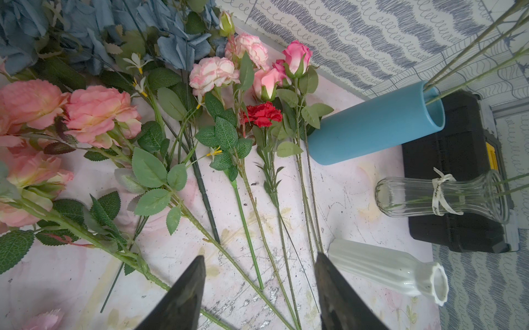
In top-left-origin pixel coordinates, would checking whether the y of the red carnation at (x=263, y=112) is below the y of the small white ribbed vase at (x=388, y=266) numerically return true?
Yes
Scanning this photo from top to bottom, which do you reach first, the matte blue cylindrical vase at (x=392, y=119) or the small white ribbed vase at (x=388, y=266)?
The matte blue cylindrical vase
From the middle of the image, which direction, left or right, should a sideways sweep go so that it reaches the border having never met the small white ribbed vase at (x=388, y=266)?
Left
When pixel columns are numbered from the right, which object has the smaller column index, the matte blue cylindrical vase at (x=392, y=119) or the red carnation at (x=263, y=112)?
The matte blue cylindrical vase
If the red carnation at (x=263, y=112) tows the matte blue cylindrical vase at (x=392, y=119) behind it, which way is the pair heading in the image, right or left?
Left
